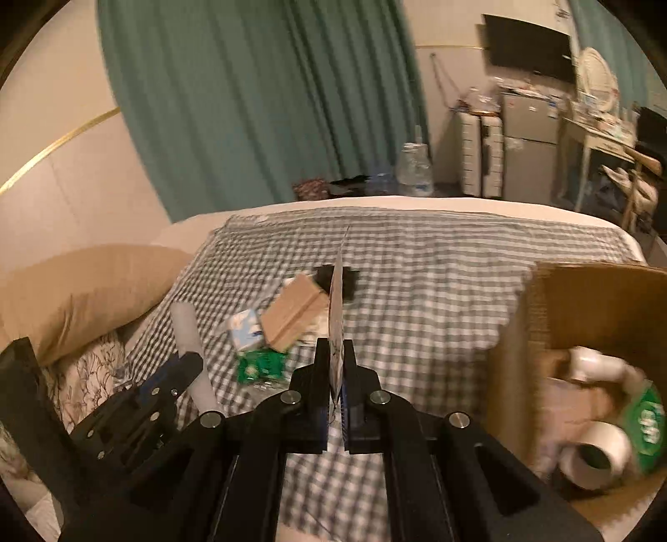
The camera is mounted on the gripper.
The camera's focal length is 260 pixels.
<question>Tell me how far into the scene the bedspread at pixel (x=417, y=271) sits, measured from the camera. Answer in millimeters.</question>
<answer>Around 398 mm</answer>
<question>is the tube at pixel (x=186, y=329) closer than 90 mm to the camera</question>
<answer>No</answer>
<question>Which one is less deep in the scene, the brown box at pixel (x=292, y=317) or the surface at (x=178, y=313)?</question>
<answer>The surface at (x=178, y=313)</answer>
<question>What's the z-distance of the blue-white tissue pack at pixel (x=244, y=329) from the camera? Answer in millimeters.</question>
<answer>Around 388 mm</answer>
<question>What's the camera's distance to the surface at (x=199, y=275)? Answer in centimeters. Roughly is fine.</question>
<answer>Around 56 cm</answer>
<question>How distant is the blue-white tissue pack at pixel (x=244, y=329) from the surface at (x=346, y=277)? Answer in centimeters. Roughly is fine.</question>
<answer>Around 18 cm</answer>
